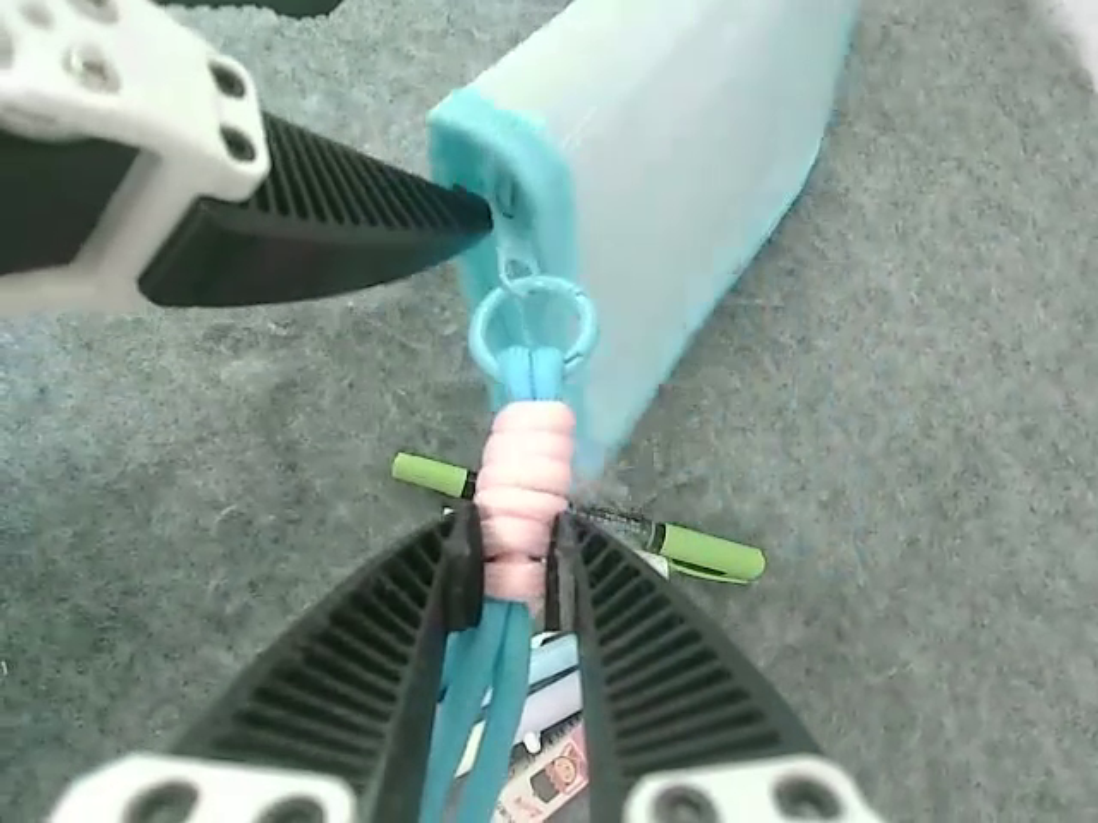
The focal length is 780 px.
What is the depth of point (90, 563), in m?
0.259
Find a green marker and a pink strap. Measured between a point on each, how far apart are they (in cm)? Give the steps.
Green marker: at (688, 549), depth: about 28.6 cm
Pink strap: at (524, 472), depth: about 13.8 cm
Offset across the image: about 7.1 cm
Depth offset = 28.6 - 13.8 = 14.8 cm
Distance = sqrt(offset across the image^2 + depth offset^2) = sqrt(7.1^2 + 14.8^2) = 16.4 cm
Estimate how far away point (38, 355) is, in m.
0.270
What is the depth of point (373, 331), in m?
0.293
